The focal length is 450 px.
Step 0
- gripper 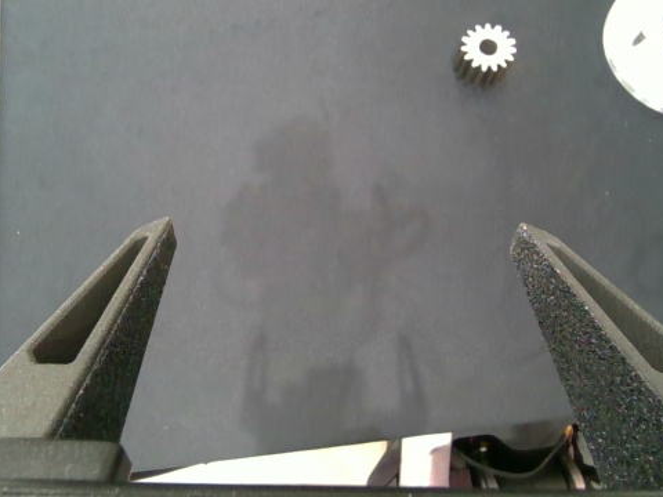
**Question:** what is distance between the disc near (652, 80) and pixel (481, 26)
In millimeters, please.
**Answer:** Straight line: 142 millimeters.

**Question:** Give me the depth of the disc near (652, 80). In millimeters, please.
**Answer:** The depth is 371 millimeters.

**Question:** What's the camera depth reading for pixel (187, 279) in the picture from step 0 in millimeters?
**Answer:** 341 millimeters, roughly.

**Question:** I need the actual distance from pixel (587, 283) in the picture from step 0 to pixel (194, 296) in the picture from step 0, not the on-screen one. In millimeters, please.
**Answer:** They're about 287 millimeters apart.

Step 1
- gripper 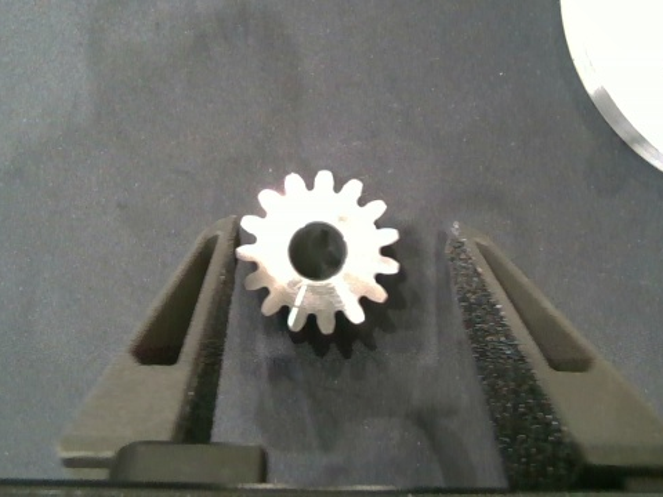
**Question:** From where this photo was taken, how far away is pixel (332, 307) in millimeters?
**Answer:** About 115 millimeters.

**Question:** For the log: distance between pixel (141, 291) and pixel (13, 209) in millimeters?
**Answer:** Looks like 48 millimeters.

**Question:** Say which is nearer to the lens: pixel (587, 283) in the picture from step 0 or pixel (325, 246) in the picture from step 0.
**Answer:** Pixel (587, 283) in the picture from step 0 is closer to the camera.

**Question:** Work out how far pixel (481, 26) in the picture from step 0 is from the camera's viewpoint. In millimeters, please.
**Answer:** Roughly 388 millimeters.

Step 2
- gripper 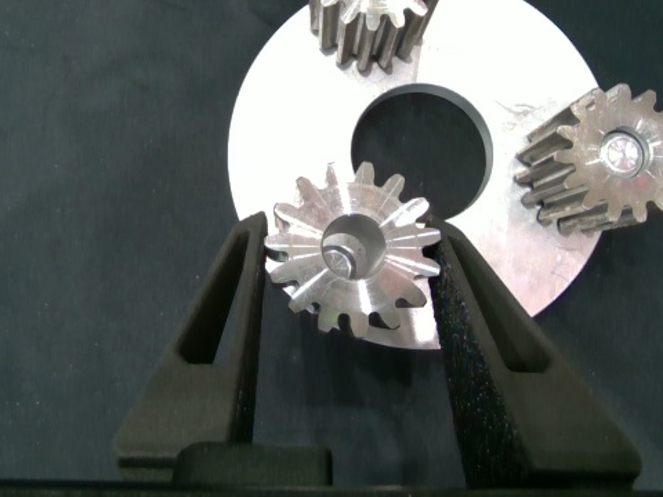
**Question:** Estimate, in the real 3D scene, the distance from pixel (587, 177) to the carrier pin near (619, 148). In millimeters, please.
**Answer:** Roughly 13 millimeters in a straight line.

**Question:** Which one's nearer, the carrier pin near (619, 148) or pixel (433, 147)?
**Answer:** The carrier pin near (619, 148), it seems.

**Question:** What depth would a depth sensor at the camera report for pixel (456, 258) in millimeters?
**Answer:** About 105 millimeters.

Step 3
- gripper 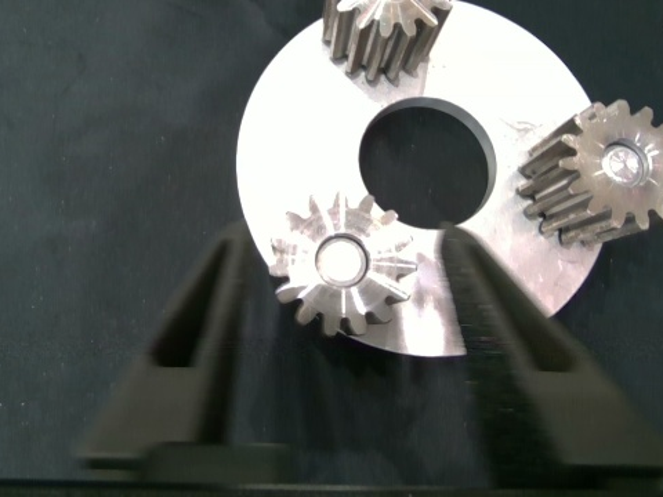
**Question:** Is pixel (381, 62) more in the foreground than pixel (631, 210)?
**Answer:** no

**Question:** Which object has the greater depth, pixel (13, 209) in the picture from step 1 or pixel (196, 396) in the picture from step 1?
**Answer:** Pixel (13, 209) in the picture from step 1, it's more distant.

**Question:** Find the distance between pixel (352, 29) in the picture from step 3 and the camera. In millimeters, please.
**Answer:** 152 millimeters or so.

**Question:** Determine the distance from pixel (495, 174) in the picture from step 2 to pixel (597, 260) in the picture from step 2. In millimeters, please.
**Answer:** I get 52 millimeters.

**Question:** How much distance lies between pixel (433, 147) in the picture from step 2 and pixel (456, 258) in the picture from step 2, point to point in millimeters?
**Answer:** About 76 millimeters, straight-line.

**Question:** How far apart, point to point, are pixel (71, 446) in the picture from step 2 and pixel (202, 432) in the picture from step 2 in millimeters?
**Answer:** Somewhere around 117 millimeters.

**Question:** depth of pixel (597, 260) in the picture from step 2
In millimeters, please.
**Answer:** Somewhere near 170 millimeters.

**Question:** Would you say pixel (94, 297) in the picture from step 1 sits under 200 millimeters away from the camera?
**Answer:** yes

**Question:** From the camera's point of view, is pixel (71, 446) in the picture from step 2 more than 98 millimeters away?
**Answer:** yes

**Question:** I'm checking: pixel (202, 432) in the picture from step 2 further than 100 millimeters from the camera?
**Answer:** no

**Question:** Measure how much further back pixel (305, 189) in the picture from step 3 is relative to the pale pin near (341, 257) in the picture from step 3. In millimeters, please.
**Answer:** 35 millimeters farther.

